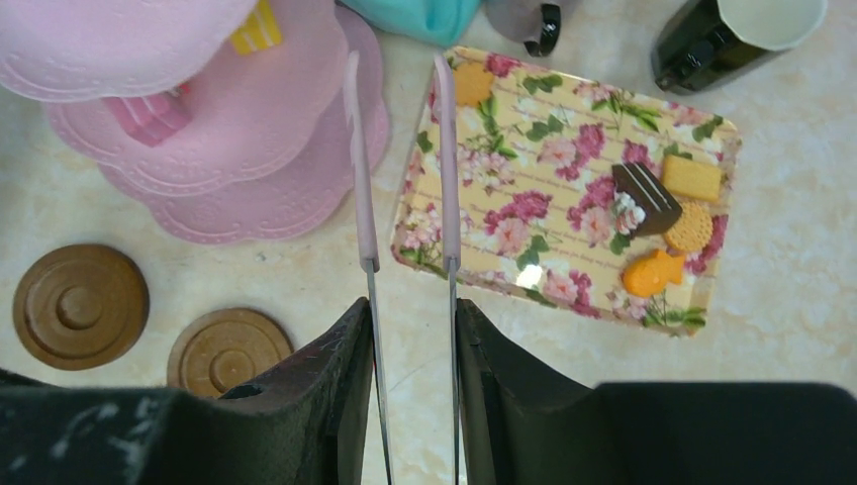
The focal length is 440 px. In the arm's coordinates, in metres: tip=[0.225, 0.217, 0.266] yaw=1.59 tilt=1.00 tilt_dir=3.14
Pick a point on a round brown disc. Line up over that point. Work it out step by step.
Round brown disc: pixel (233, 344)
Spot straight below the gripper: (413, 305)
Gap right in the image ≈ -0.158 m
Gap up in the image ≈ -0.035 m
Image right, in the arm's axes = (cos(yaw), sin(yaw)) = (cos(1.59), sin(1.59)) = (-0.019, 1.000)
Image up, in the arm's axes = (-sin(yaw), cos(yaw)) = (-1.000, -0.019)
Move = gap right * image right + gap up * image up = -0.158 * (-0.019, 1.000) + (-0.035) * (-1.000, -0.019) = (0.038, -0.157) m
Target = tip + move = (0.225, 0.217) + (0.038, -0.157) = (0.263, 0.060) m
Length of the move = sqrt(0.038^2 + (-0.157)^2) = 0.162 m
Already lined up (within 0.02 m)? 0.162 >= 0.02, so no
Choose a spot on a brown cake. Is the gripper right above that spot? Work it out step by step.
Brown cake: pixel (647, 209)
Spot straight below the gripper: (413, 305)
Gap right in the image ≈ 0.196 m
Gap up in the image ≈ 0.079 m
Image right, in the arm's axes = (cos(yaw), sin(yaw)) = (cos(1.59), sin(1.59)) = (-0.019, 1.000)
Image up, in the arm's axes = (-sin(yaw), cos(yaw)) = (-1.000, -0.019)
Move = gap right * image right + gap up * image up = 0.196 * (-0.019, 1.000) + 0.079 * (-1.000, -0.019) = (-0.083, 0.194) m
Target = tip + move = (0.225, 0.217) + (-0.083, 0.194) = (0.142, 0.411) m
Length of the move = sqrt((-0.083)^2 + 0.194^2) = 0.211 m
Lined up (within 0.02 m)? 0.211 >= 0.02, so no
